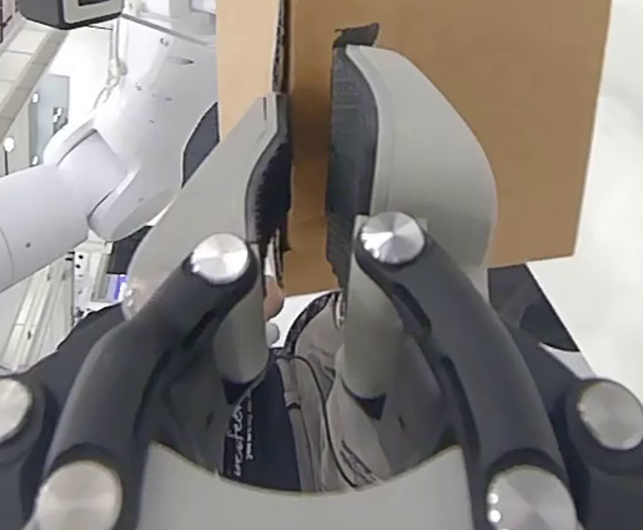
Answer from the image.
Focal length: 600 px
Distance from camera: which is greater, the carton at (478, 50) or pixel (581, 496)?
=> It would be the carton at (478, 50).
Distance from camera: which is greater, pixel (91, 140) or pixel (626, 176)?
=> It would be pixel (91, 140).
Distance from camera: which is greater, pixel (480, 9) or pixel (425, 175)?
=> It would be pixel (480, 9).
